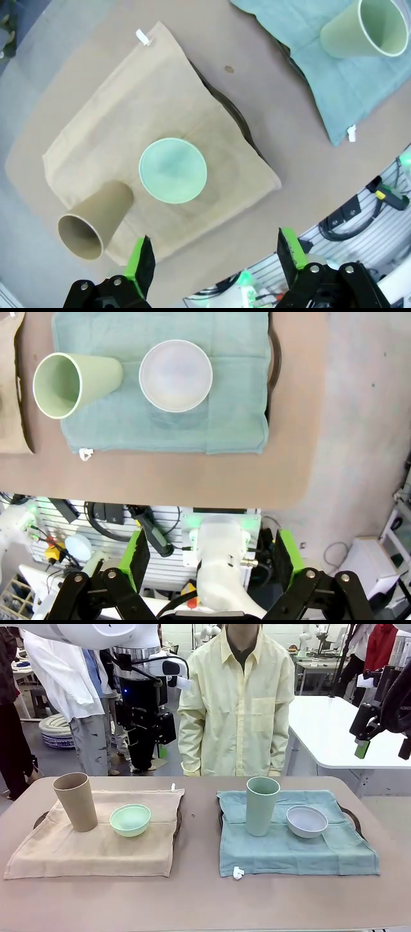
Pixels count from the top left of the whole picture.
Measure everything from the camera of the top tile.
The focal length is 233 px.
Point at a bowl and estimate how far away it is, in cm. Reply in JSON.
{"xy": [172, 169], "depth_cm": 38.1}
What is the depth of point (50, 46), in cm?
121.7
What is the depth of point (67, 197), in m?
0.454
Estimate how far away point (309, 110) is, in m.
0.384
